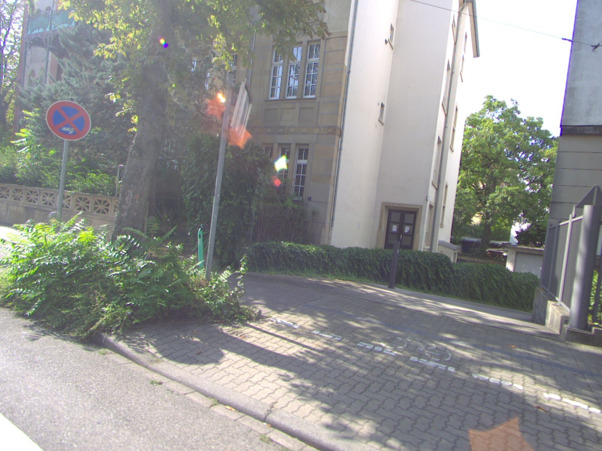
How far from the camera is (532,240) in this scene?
2789 cm

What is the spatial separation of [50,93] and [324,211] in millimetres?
9095

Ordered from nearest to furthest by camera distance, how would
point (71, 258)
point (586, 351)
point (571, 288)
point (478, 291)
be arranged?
point (71, 258) < point (586, 351) < point (571, 288) < point (478, 291)

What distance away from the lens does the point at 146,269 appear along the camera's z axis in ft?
16.7

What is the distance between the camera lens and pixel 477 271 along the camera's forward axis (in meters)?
15.3

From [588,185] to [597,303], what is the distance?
643 cm

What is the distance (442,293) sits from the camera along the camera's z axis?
13615mm

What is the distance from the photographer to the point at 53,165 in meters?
14.0

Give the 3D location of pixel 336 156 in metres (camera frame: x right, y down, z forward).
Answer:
(1.41, -2.64, 14.68)

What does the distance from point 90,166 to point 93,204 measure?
3739mm

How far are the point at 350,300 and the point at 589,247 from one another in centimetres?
402

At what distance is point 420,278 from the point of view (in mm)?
13247

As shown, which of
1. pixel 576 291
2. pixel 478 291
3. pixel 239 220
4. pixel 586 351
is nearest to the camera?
pixel 586 351

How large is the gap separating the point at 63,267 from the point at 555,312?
8.53 meters

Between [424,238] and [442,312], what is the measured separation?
12.5 m

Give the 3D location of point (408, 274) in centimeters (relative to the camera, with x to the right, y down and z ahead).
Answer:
(375, 164, 1273)

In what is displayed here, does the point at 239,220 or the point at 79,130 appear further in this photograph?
the point at 239,220

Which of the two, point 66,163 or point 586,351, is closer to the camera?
point 586,351

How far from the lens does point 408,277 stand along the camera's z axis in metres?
12.8

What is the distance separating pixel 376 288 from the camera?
32.2 ft

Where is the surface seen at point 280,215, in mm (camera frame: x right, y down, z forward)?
(-815, -398, 15300)

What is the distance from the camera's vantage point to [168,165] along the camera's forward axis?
563 inches

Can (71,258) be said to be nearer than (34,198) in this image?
Yes
